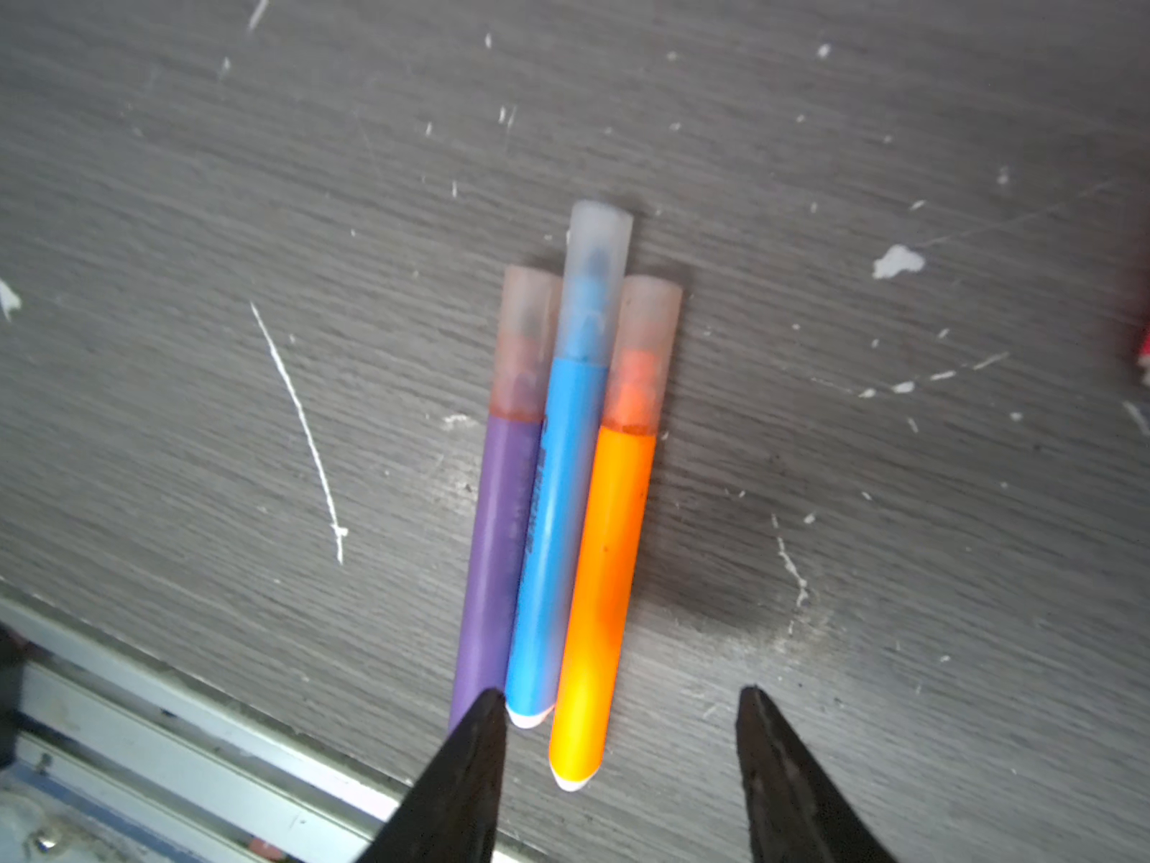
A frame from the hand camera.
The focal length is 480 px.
[INFO] the translucent cap located at column 648, row 321 range from camera: 0.12 metres
[INFO] the purple pen located at column 528, row 285 depth value: 0.12 metres
[INFO] distance the translucent cap located at column 648, row 321 to the purple pen located at column 528, row 285: 0.03 metres
